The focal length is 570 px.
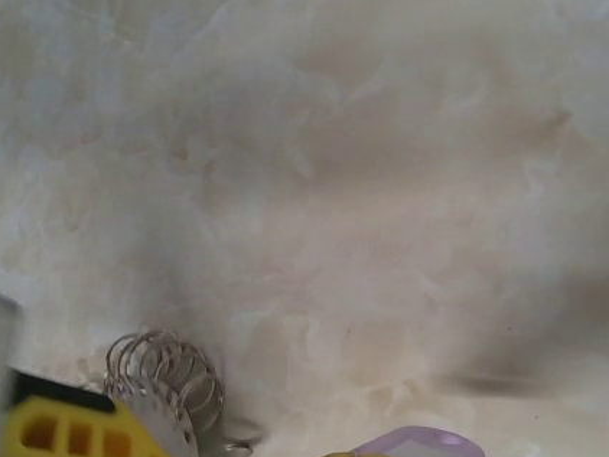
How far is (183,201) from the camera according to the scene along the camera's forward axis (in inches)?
9.58

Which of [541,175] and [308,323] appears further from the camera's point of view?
[308,323]

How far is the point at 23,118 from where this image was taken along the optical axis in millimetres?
348

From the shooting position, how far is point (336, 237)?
0.621 feet

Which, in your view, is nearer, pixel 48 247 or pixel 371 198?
pixel 371 198

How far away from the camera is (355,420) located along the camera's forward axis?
0.175 m

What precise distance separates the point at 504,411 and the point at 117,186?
205 millimetres

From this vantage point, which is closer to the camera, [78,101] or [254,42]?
[254,42]

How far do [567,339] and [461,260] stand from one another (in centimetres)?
3.6

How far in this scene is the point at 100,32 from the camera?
0.303 m

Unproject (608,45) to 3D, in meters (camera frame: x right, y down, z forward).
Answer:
(0.077, -0.047, 0.141)

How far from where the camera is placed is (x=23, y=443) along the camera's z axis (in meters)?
0.157

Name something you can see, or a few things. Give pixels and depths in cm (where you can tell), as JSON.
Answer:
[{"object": "key", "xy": [430, 449], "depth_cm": 15.1}, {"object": "keyring", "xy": [163, 368]}]

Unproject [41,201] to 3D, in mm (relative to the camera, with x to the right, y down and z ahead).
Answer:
(-143, -14, 324)

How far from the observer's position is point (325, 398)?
18.4 centimetres

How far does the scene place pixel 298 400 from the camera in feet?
0.627

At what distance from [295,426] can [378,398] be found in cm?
3.6

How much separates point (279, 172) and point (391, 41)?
6.0 cm
